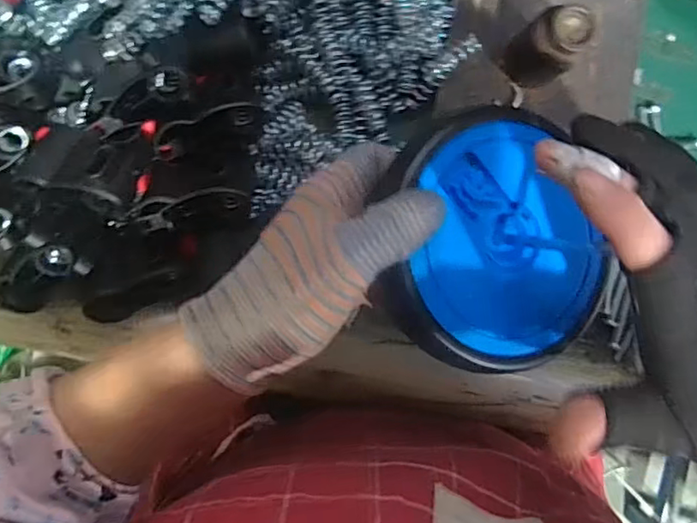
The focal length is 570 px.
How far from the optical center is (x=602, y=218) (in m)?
0.185

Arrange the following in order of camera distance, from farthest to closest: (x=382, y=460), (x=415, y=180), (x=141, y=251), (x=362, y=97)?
1. (x=362, y=97)
2. (x=141, y=251)
3. (x=382, y=460)
4. (x=415, y=180)

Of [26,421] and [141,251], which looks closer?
[26,421]

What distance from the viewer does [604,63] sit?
0.389 meters

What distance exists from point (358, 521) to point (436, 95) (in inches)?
10.48

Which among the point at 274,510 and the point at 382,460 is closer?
the point at 274,510

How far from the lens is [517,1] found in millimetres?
381

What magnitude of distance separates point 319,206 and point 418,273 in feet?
0.180

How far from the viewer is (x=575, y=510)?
31.6cm

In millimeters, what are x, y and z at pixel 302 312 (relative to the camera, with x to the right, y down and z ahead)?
(-18, 20, 237)

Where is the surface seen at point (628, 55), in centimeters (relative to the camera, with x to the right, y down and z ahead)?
(20.5, -15.1, 39.0)

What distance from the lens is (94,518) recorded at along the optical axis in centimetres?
29.0

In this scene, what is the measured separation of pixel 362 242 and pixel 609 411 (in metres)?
0.115

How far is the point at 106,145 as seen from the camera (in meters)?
0.324

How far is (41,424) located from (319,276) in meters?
0.142

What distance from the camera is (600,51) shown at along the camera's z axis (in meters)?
0.386

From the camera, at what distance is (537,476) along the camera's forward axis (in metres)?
0.330

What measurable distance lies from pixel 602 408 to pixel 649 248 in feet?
0.217

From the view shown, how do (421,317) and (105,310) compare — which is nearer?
(421,317)

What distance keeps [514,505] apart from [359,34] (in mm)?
302

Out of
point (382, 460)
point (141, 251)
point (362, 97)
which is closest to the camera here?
point (382, 460)

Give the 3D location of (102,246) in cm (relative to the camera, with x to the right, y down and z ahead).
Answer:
(-14.0, -1.0, 33.9)

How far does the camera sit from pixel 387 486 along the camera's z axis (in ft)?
0.942
